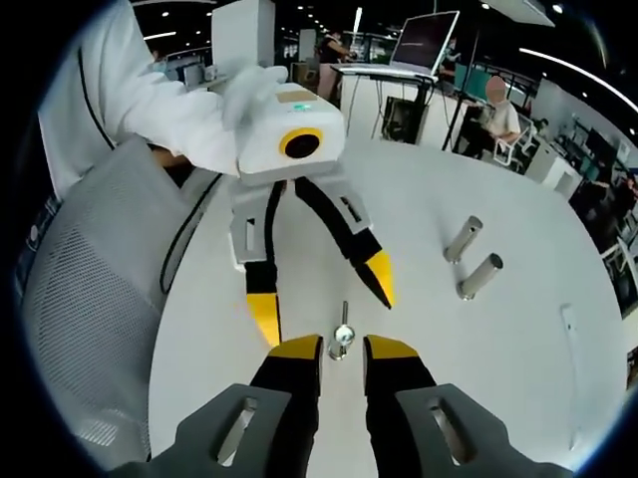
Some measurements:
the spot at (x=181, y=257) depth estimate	0.231 meters
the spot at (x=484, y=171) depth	0.412 meters
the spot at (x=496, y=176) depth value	0.407 meters
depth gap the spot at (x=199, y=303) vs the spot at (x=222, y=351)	0.027 meters
